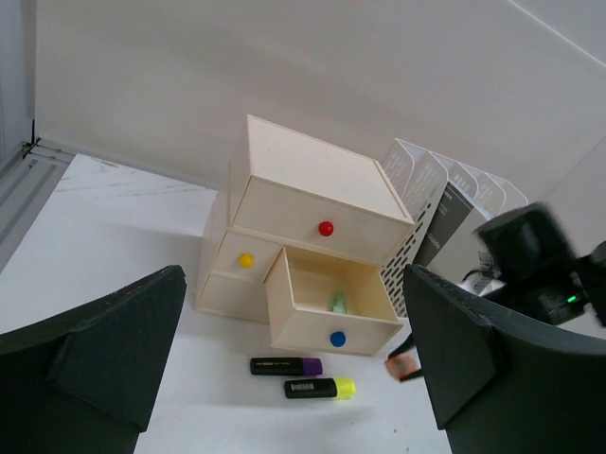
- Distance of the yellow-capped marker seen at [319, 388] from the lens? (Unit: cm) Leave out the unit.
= 50.4
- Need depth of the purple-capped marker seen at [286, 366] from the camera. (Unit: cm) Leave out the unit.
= 50.7
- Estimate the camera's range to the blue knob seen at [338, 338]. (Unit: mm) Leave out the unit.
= 446
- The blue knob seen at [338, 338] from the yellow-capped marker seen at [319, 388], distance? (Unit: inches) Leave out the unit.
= 4.1
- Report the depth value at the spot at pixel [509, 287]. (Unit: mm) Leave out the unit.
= 368
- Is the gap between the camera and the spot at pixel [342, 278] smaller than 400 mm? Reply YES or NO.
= NO
